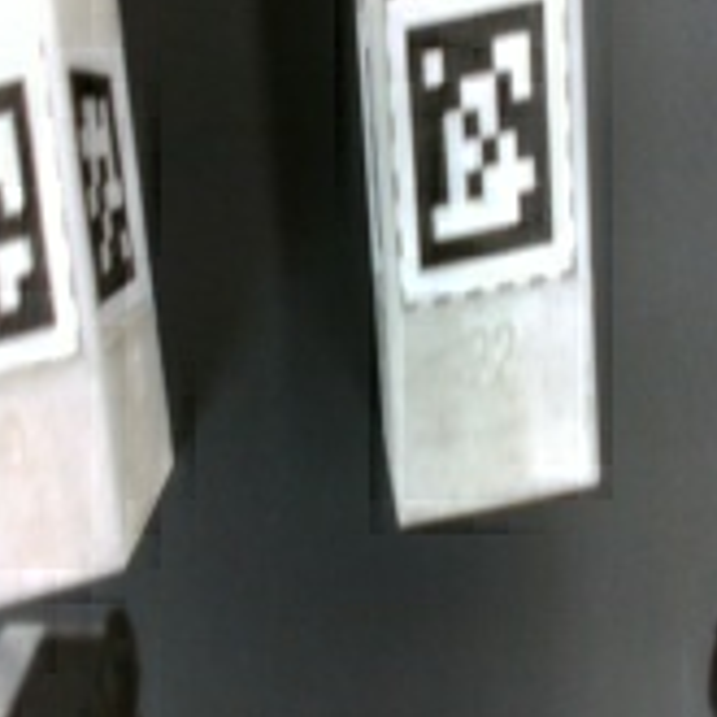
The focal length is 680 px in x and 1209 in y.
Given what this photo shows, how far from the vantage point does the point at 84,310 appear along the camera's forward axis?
0.315ft

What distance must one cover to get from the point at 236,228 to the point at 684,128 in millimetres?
85

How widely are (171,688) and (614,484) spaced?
89mm

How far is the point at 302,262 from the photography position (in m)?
0.13

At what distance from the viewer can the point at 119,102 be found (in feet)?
0.38

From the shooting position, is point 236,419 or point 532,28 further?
point 236,419

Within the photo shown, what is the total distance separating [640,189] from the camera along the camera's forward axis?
12.9cm

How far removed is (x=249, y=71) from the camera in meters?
0.12

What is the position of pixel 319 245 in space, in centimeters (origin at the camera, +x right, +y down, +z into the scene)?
(-0.7, -1.2, 12.7)

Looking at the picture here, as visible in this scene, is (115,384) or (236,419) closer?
(115,384)

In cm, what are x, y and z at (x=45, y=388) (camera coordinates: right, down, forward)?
(-4.3, 0.2, 9.7)

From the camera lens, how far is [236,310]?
12.8 cm

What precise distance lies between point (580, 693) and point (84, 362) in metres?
0.10

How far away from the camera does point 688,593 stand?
13.7 centimetres

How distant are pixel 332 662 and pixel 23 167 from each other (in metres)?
0.07

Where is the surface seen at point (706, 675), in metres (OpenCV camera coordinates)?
(0.070, 0.036, 0.139)

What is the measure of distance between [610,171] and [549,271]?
3.8 cm

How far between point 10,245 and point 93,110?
0.02 meters

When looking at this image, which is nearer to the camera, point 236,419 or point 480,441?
point 480,441

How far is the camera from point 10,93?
0.304ft

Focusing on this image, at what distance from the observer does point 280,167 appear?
12.5 centimetres
